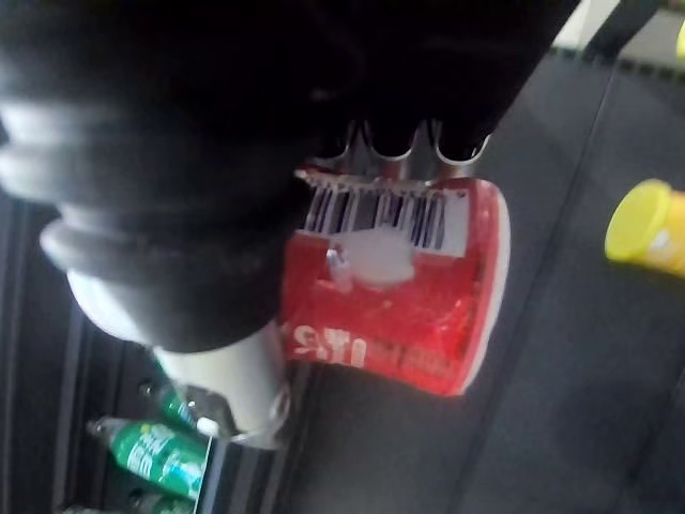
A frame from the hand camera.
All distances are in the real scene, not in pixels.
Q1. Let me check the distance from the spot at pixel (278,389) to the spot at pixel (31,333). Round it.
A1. 22 inches.

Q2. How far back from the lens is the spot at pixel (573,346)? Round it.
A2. 18 inches.

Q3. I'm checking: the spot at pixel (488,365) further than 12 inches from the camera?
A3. Yes.

